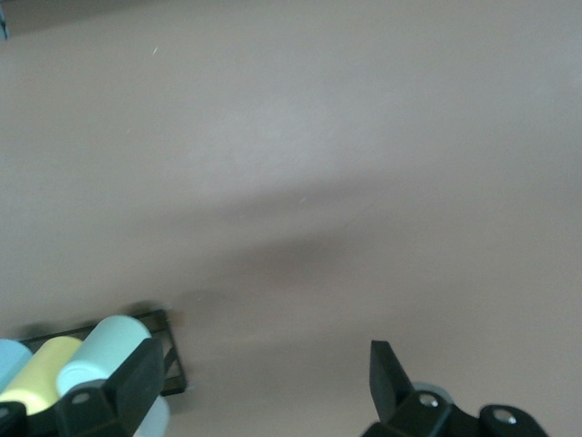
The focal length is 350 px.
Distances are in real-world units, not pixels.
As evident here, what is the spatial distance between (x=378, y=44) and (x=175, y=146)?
1.000 feet

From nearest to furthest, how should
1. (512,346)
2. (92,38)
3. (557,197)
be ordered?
(92,38) < (557,197) < (512,346)

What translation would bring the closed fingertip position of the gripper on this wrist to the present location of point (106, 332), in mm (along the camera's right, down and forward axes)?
(-210, 74, 250)

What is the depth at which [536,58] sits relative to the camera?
18.60 inches

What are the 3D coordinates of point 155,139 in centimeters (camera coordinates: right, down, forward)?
(-18.6, -10.9, 47.5)

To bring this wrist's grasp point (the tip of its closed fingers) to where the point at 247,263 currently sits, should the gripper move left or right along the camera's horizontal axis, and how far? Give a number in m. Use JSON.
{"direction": "left", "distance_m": 0.055}

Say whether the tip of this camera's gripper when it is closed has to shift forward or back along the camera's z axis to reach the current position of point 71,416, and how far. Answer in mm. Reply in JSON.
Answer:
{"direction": "back", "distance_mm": 68}

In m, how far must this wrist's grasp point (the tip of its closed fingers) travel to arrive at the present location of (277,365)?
0.40

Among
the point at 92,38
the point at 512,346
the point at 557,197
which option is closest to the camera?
the point at 92,38

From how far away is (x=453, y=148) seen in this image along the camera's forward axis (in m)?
0.49

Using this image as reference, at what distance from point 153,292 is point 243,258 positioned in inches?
5.56

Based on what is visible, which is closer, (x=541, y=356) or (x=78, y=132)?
(x=78, y=132)

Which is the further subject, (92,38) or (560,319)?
(560,319)

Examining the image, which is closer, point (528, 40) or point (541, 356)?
point (528, 40)

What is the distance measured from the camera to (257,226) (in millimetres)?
498

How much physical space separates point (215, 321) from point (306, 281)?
0.15 m

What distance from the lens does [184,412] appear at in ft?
1.77

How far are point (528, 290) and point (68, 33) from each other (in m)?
0.74

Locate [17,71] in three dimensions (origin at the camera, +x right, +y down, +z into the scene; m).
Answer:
(-0.360, -0.194, 0.456)

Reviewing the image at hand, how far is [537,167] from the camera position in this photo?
0.50m

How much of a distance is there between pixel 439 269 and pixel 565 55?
33.6 cm

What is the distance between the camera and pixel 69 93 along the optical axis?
46.2 cm

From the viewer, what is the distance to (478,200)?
1.644 ft

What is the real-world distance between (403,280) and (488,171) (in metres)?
0.20

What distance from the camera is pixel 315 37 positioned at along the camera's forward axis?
1.510 feet

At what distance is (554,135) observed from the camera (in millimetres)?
489

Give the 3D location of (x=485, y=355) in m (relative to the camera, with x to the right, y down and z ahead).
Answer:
(0.297, 0.210, 0.541)
